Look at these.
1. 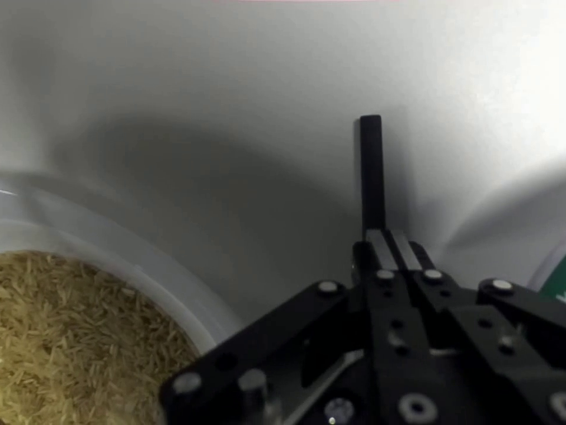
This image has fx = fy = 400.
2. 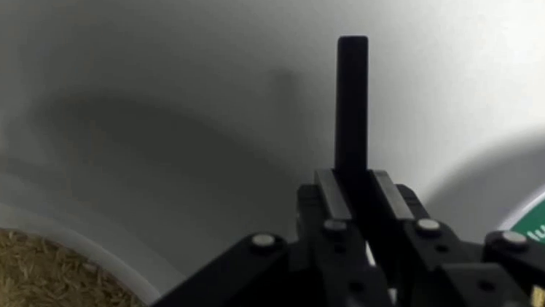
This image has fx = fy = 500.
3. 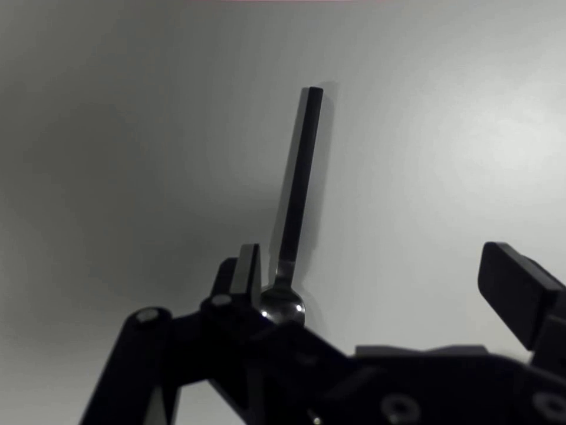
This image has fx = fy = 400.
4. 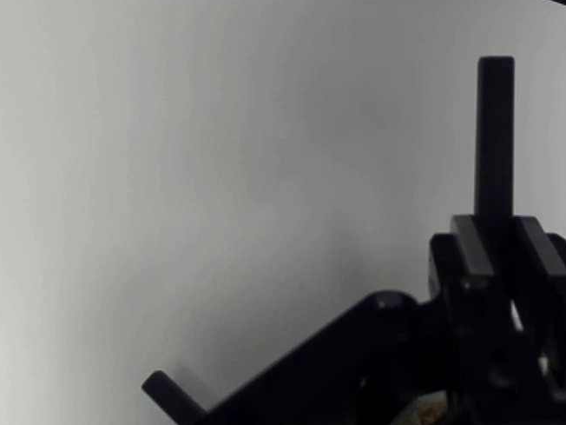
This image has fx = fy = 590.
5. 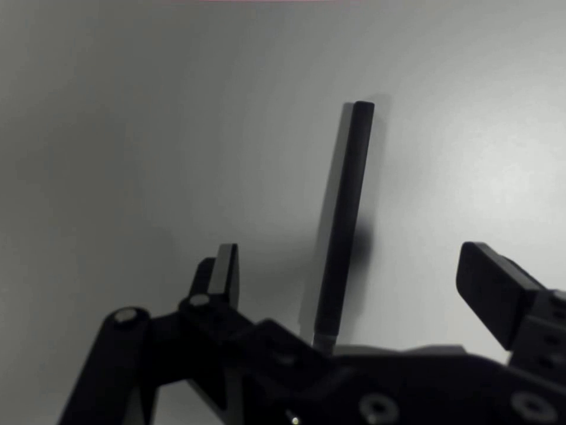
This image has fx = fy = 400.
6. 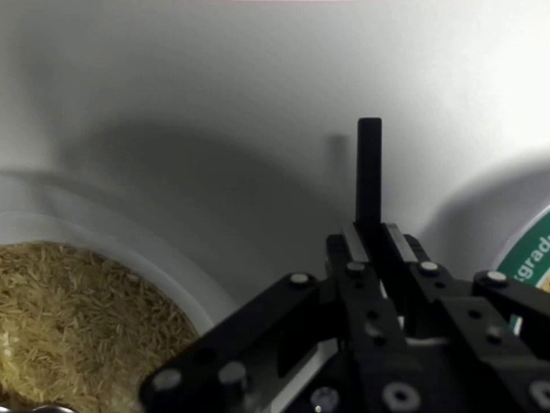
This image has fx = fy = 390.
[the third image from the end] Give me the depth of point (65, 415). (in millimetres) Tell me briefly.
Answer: In camera coordinates, point (65, 415) has a depth of 330 mm.
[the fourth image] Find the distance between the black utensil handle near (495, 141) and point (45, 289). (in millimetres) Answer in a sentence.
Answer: Taking depth into account, the black utensil handle near (495, 141) and point (45, 289) are 285 mm apart.
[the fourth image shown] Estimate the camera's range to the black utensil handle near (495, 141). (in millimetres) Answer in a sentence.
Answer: The distance between the camera and the black utensil handle near (495, 141) comes out to 158 mm.
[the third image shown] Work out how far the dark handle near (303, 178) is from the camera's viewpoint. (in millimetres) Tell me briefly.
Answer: The depth of the dark handle near (303, 178) is 258 mm.
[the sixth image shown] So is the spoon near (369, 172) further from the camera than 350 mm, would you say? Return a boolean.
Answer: false
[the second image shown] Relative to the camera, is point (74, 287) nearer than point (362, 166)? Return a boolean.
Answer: false
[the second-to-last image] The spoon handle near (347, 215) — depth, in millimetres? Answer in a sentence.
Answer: The distance from the camera to the spoon handle near (347, 215) is 191 mm.
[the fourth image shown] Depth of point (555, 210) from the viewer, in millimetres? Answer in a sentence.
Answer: The estimated depth of point (555, 210) from the camera is 273 mm.
